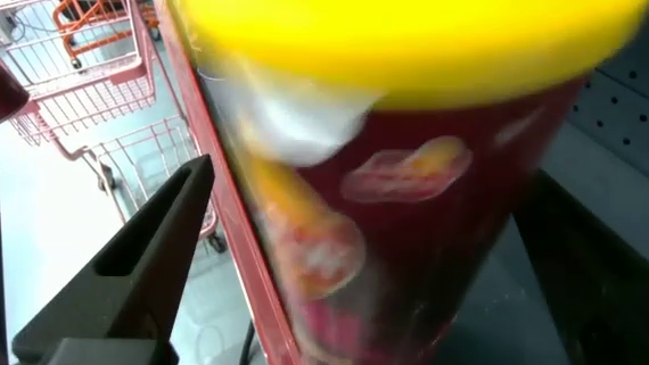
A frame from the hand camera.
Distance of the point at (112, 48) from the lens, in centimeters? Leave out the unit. 193.3
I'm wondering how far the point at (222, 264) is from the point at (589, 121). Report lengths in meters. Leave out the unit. 1.072
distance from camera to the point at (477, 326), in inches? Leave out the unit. 8.5
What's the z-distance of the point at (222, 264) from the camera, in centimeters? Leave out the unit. 118.7
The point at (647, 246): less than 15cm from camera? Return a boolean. False
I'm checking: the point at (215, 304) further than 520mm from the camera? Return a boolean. True
